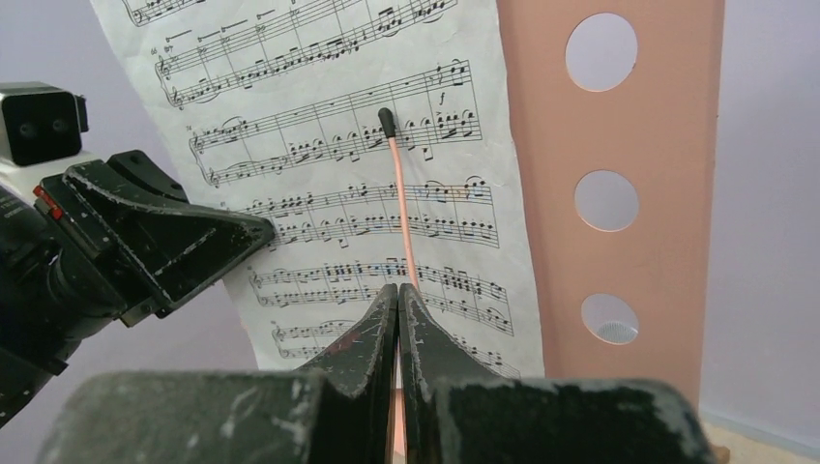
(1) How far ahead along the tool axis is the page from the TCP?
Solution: 101 millimetres
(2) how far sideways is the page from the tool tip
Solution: 63 millimetres to the left
